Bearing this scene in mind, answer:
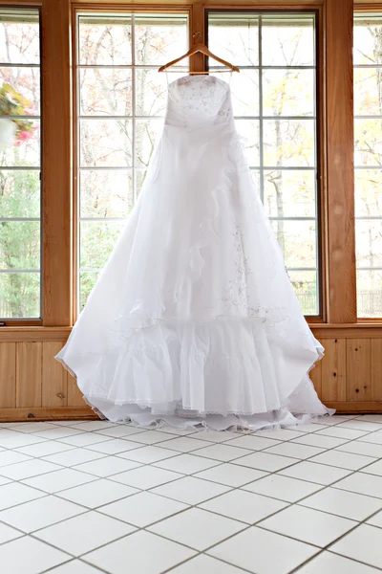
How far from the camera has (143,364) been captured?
2.63 metres

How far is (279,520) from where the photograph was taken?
1559mm

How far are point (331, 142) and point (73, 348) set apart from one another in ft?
5.89

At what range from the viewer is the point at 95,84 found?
10.3 ft

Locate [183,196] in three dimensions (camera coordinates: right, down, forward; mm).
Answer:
(-36, -457, 2793)

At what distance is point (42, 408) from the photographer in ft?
9.66

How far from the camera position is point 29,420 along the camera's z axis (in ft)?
9.59

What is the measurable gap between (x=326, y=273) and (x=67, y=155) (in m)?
1.57

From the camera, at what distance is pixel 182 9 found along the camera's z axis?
311 centimetres

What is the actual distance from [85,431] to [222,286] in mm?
963

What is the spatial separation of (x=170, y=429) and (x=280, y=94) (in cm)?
197

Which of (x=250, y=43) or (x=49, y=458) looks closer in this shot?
(x=49, y=458)

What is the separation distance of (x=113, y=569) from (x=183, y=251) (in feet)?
5.48

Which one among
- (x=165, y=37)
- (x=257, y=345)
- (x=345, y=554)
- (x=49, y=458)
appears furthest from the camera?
(x=165, y=37)

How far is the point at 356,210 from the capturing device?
10.4ft

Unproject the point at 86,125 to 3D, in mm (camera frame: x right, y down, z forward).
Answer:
(-594, -914, 3131)

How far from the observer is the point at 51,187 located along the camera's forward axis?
2998 mm

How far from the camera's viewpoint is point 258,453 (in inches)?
88.3

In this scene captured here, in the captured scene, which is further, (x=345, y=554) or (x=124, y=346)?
(x=124, y=346)

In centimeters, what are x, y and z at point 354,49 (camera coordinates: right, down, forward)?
(94, -137, 317)

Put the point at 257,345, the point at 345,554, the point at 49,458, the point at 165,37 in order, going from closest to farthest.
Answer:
the point at 345,554, the point at 49,458, the point at 257,345, the point at 165,37

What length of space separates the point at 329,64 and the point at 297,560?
103 inches
